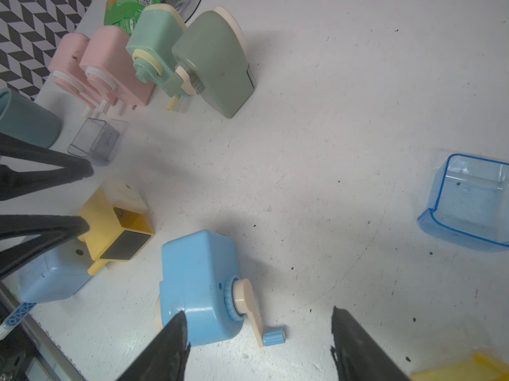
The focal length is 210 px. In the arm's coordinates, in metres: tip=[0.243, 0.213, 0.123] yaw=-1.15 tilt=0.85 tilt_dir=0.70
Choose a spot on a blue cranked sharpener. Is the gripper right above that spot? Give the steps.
Blue cranked sharpener: pixel (202, 287)
Going straight down, the gripper lands at: (282, 296)
Offset right in the image ≈ -0.054 m
Offset up in the image ≈ 0.008 m
Image right, in the arm's axes = (cos(yaw), sin(yaw)) = (cos(-1.15), sin(-1.15)) = (0.408, -0.913)
Image up, in the arm's axes = (-sin(yaw), cos(yaw)) = (0.913, 0.408)
Move = offset right × image right + offset up × image up = -0.054 × (0.408, -0.913) + 0.008 × (0.913, 0.408) = (-0.015, 0.053) m
Goal = tip + move = (0.243, 0.213) + (-0.015, 0.053) = (0.228, 0.266) m
Distance to move = √((-0.015)² + 0.053²) = 0.055 m
Lined up (within 0.02 m)? 0.055 ≥ 0.02, so no
